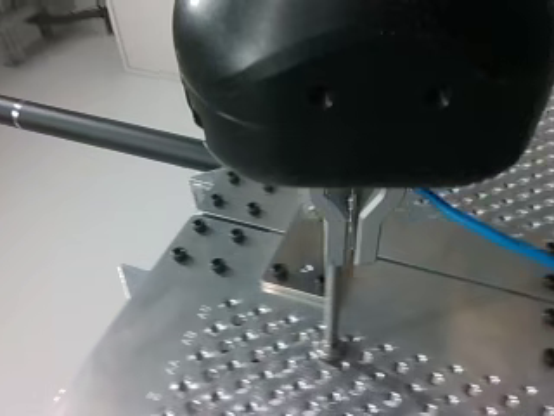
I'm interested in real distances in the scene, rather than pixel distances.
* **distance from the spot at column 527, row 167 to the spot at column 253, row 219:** 23.3 cm
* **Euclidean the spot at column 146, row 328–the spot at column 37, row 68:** 189.5 cm
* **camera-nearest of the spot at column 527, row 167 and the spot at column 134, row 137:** the spot at column 527, row 167
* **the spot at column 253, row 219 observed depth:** 39.8 cm
